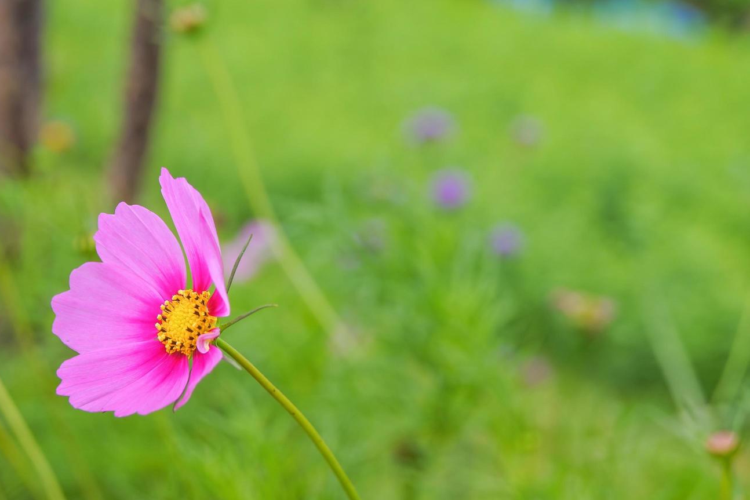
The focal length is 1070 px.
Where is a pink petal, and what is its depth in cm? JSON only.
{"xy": [197, 238], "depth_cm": 27.6}
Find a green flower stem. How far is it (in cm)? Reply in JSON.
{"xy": [258, 186], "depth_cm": 51.4}
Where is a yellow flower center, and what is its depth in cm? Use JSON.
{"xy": [184, 321], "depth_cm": 27.6}
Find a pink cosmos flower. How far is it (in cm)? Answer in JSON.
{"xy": [144, 309], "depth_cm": 28.1}
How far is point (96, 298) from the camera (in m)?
0.28
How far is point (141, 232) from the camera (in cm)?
27.8
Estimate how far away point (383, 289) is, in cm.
51.3
